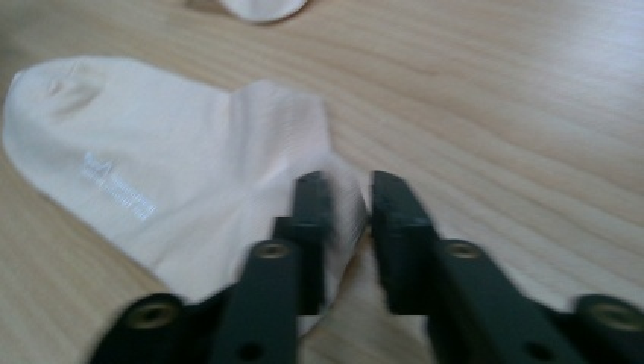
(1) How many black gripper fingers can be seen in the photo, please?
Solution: Two fingers
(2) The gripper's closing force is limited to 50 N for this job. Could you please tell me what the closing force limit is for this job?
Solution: 50 N
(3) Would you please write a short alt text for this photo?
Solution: A black robotic gripper reaches over a pale sock on a light wood-grain surface.
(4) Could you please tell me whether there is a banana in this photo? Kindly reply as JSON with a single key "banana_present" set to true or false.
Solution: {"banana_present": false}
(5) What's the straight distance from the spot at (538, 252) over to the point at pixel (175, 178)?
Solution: Best guess: 12.8 cm.
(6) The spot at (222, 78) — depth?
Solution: Estimated at 16.3 cm.
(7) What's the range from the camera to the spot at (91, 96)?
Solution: Roughly 16.1 cm from the viewpoint.
